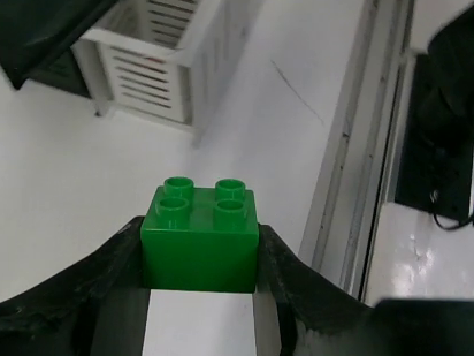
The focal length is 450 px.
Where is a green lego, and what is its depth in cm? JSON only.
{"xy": [199, 229], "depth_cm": 12.1}
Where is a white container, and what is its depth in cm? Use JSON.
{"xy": [160, 77], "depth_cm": 39.8}
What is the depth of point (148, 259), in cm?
12.3
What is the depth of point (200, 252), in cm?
12.2
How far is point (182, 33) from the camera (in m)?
0.451
